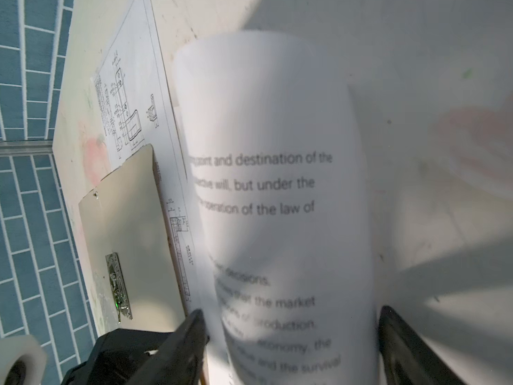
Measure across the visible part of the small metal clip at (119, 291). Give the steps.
Physical size: about 10.3 cm
Edge pixels: (110, 253), (125, 316)
Size in the image = sqrt((125 - 110)^2 + (316 - 253)^2) = 65 px
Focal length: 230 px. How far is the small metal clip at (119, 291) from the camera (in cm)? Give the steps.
Distance = focal length * physical size / size in the image = 230 * 10.3 / 65 = 36.4 cm
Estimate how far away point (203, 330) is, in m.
0.095
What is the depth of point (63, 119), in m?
0.518
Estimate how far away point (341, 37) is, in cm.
9.6
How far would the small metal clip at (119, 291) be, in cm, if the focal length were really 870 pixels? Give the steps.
Distance = focal length * physical size / size in the image = 870 * 10.3 / 65 = 137.9 cm
